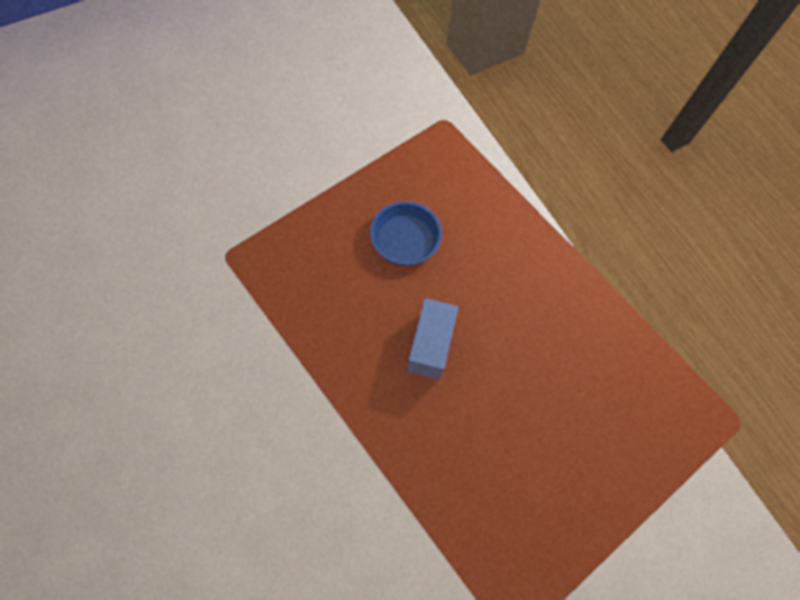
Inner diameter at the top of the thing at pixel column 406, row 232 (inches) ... 3.4
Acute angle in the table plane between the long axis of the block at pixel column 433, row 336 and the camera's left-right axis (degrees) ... 76
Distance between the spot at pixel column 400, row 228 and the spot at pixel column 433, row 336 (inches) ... 7.0
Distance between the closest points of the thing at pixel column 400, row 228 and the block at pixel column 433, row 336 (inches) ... 2.4
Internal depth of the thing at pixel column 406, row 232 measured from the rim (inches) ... 0.7
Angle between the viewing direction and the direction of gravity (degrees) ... 23
